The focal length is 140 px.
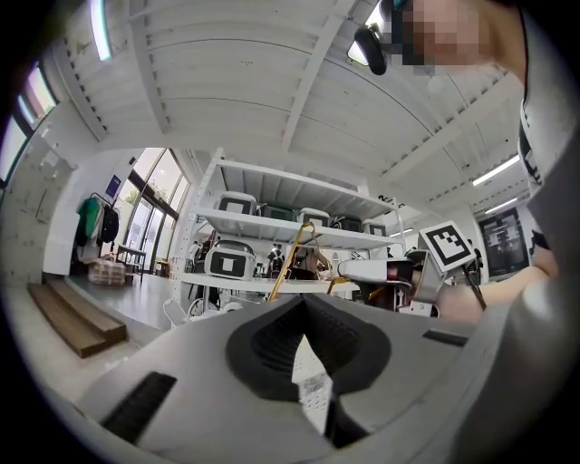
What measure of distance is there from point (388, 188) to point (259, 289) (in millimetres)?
2758

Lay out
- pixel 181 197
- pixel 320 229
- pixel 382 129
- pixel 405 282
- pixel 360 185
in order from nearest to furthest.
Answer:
pixel 405 282 → pixel 320 229 → pixel 382 129 → pixel 360 185 → pixel 181 197

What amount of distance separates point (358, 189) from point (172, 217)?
5.715 m

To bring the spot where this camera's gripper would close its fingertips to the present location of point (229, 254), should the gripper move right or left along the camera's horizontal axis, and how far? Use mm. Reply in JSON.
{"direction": "left", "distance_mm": 429}

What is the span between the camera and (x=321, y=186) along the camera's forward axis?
1.099m

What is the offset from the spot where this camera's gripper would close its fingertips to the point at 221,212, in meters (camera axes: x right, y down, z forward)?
(-0.467, -0.164, 0.674)

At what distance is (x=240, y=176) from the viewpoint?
1056 mm

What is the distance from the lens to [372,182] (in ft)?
7.022

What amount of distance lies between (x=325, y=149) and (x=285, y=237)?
1507 millimetres

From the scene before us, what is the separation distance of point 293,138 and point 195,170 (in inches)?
178.92

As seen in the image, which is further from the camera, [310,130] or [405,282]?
[310,130]

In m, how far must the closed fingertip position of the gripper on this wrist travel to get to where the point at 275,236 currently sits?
1.134

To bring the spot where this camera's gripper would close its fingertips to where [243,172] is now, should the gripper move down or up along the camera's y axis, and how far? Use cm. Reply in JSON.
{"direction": "up", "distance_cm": 52.0}

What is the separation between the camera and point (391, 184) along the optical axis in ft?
7.677

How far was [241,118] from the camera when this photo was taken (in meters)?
1.353

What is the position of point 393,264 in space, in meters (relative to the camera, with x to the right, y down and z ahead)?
(0.137, 0.047, 0.164)

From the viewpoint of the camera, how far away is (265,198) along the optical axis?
55.50 inches

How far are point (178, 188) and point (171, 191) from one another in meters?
0.485

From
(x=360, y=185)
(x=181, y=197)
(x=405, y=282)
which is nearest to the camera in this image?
(x=405, y=282)

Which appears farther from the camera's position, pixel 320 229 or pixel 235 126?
pixel 235 126

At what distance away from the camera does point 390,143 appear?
5.086ft

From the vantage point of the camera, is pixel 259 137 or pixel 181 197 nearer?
pixel 259 137

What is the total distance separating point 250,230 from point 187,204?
16.825ft

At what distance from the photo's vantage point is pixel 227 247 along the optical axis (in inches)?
32.95

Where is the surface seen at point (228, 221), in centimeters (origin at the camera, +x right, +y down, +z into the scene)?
(-49.1, -6.4, 94.5)

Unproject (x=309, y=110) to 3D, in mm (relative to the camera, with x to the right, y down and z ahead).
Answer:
(159, -1391, 1275)

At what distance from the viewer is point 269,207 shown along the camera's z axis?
1.028 m
